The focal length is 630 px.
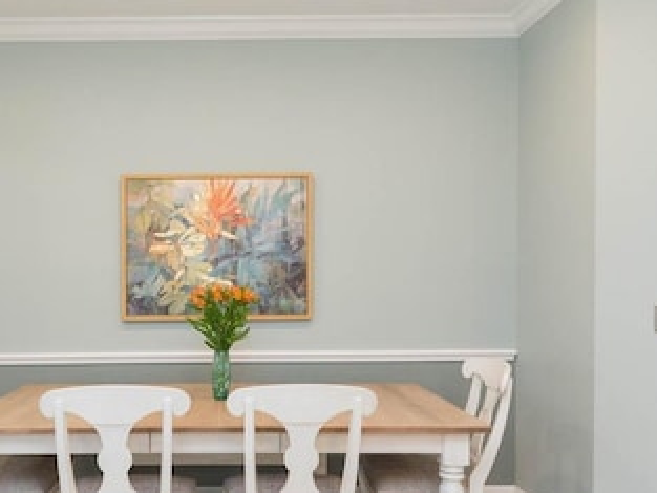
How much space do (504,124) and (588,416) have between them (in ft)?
5.44

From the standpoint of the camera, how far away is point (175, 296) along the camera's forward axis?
11.2 feet

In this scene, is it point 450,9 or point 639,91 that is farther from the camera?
point 450,9

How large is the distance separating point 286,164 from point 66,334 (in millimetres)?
1577

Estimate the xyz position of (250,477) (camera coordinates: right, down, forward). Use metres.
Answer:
(-0.27, 0.81, 2.12)

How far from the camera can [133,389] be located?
204 cm

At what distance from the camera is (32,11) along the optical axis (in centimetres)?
325

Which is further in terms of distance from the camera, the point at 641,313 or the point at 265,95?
the point at 265,95

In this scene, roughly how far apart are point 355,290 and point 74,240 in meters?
1.62

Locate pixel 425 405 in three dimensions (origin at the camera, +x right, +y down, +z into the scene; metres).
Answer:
(0.41, 0.72, 2.85)

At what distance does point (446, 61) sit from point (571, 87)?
74 cm

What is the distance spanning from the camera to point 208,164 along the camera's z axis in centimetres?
351

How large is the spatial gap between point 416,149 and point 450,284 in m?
0.78

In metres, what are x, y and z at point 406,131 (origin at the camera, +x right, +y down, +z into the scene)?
(0.41, -0.64, 3.73)

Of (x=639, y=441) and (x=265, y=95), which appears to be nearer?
(x=639, y=441)

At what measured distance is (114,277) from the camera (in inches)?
133

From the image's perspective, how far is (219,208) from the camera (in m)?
3.47

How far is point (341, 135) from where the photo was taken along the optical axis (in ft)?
12.0

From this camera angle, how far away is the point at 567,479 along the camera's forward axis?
10.5 ft

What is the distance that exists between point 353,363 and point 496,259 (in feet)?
3.28

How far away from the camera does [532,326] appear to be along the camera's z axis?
3.58 meters
